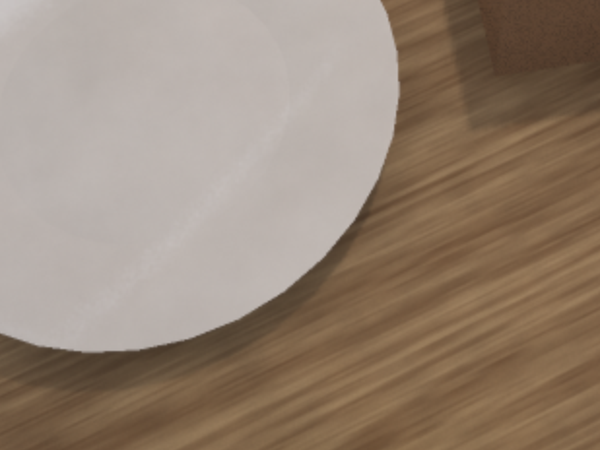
Tell me the distance from the viewpoint to the plate seen at (134, 115). (in centimeters) Use a full sentence.
Answer: The camera sees the plate seen at (134, 115) at a depth of 46.8 centimetres.
Estimate depth: the spot at (18, 233). (in centimeters) Use a full sentence.
Answer: The spot at (18, 233) has a depth from the camera of 45.0 centimetres.
From where this photo was taken, how far away is the spot at (177, 105)? (in centimeters) Use a full sentence.
Answer: From the viewpoint of this photo, the spot at (177, 105) is 46.7 centimetres away.
Does the spot at (321, 375) lie beyond 90 centimetres of the camera?
Answer: No.
From the camera, how far is the spot at (142, 26)? (in centimeters) Tell me briefly.
Answer: The depth at the spot at (142, 26) is 48.6 centimetres.
Report the depth value at the spot at (76, 338). (in centimeters) Use a full sentence.
Answer: From the lens, the spot at (76, 338) is about 41.7 centimetres away.
